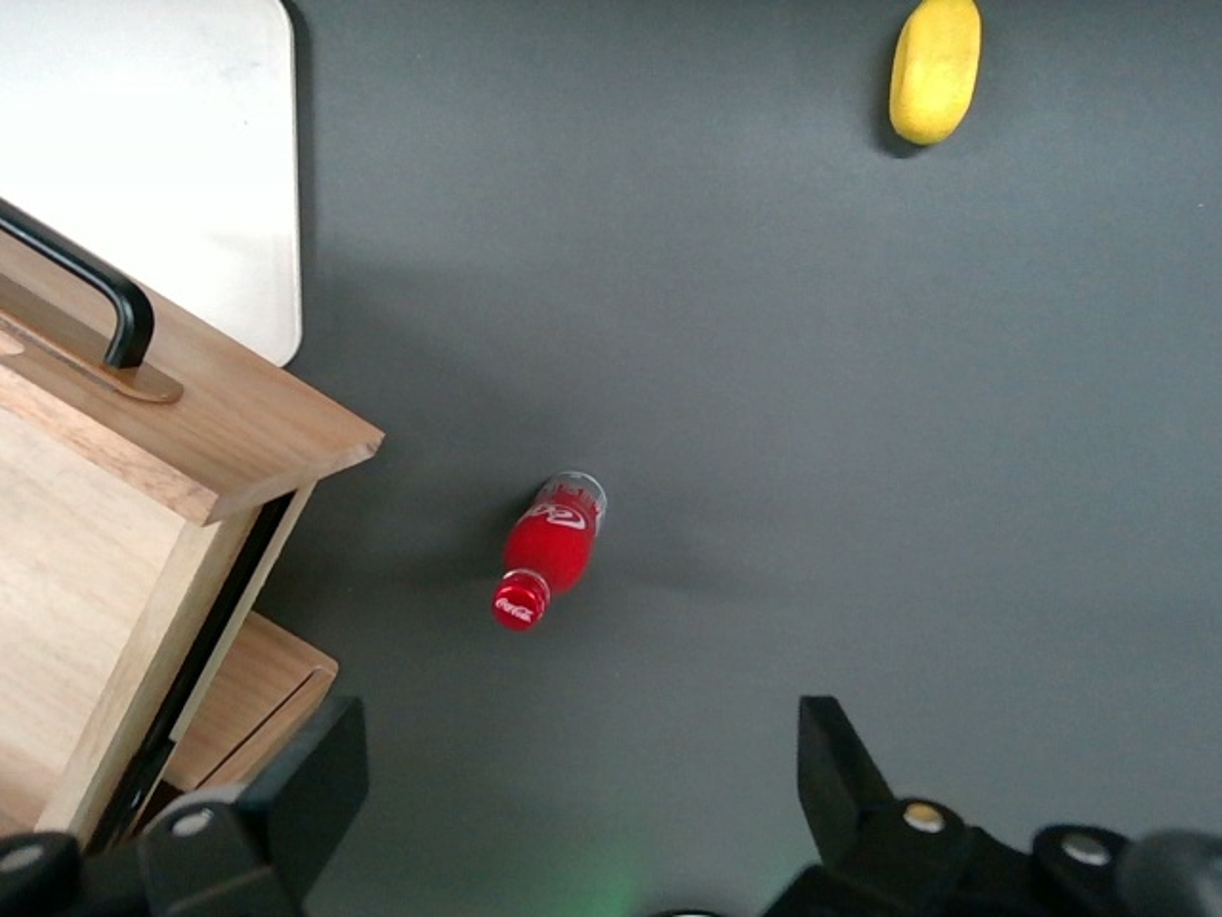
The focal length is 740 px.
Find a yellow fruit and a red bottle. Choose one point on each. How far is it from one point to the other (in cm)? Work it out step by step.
Yellow fruit: pixel (940, 39), depth ≈ 43.1 cm
Red bottle: pixel (548, 549), depth ≈ 43.5 cm
Offset across the image ≈ 38.0 cm
Depth offset = 43.5 - 43.1 = 0.4 cm
Total distance = √(offset across the image² + depth offset²) = √(38.0² + 0.4²) = 38.0 cm
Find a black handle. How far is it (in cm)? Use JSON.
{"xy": [134, 310], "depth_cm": 27.9}
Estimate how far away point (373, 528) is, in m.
0.59
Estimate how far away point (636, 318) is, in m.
0.54
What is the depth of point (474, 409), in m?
0.56
